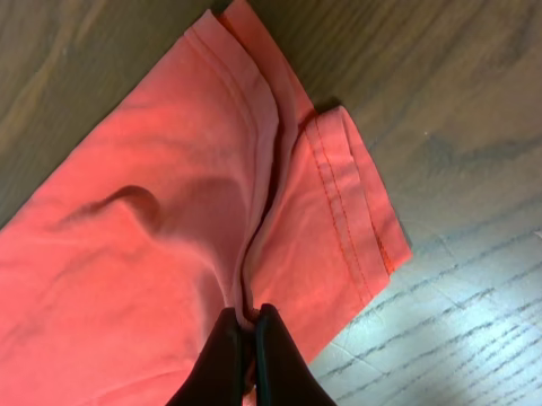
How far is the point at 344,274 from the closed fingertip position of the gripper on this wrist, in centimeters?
11.4

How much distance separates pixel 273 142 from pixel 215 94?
0.137ft

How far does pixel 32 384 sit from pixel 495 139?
34.7cm

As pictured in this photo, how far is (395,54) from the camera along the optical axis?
177 millimetres

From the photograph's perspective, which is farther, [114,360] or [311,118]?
[114,360]

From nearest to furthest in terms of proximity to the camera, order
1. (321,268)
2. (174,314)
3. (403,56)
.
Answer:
1. (403,56)
2. (321,268)
3. (174,314)

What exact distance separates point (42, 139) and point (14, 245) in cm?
7.9

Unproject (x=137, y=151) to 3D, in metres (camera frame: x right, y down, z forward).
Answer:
(-0.079, -0.030, 0.212)

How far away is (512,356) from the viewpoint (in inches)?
7.71

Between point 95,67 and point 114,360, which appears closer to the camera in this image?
point 95,67

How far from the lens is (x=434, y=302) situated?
0.20 meters

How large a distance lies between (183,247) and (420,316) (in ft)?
0.45

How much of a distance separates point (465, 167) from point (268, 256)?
107 mm

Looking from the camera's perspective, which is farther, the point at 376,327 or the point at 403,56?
the point at 376,327

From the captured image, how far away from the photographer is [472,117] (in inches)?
6.91

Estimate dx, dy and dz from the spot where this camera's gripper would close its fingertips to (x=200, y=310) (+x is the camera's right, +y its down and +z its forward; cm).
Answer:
(-3.6, 3.0, 12.1)

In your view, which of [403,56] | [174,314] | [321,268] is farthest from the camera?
[174,314]

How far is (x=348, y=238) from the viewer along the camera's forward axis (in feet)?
0.64

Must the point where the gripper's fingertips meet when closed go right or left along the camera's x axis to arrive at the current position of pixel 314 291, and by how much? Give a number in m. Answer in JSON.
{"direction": "right", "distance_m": 0.030}

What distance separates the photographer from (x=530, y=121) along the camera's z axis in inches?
6.72

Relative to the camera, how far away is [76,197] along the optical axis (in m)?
0.23

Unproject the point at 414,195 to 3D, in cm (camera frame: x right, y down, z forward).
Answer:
(7.2, -0.4, 18.9)

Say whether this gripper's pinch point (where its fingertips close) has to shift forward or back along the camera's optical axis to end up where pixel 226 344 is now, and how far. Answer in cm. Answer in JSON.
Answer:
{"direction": "back", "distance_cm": 2.1}

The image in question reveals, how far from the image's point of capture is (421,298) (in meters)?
0.20

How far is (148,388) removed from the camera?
0.25 metres

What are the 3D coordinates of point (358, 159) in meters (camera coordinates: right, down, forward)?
(0.044, -0.022, 0.190)

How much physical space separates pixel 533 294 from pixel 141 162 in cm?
21.8
